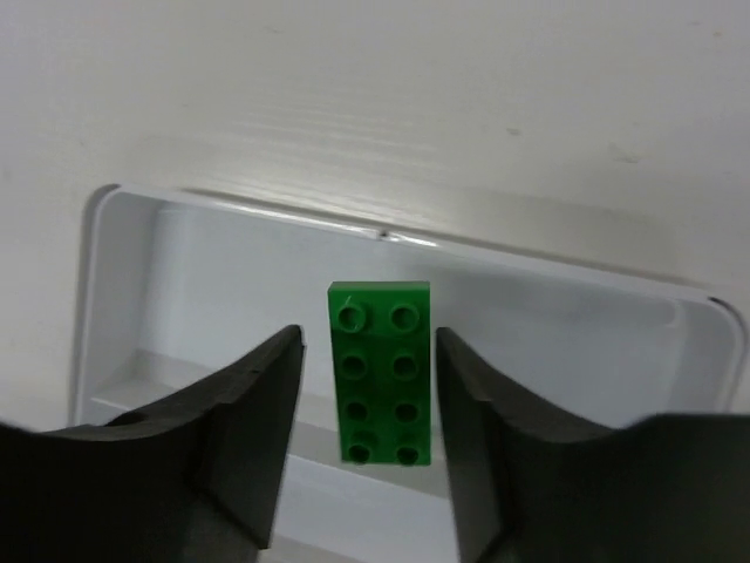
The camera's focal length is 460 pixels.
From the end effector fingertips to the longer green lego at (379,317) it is 0.4 in.
